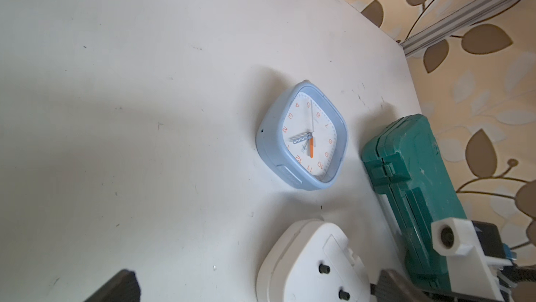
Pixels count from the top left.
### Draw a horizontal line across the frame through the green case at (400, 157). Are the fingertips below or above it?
below

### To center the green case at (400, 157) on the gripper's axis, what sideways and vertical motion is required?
right by 19.5cm; down by 7.6cm

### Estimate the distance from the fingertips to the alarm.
16.7cm

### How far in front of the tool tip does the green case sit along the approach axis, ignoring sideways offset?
22.6cm

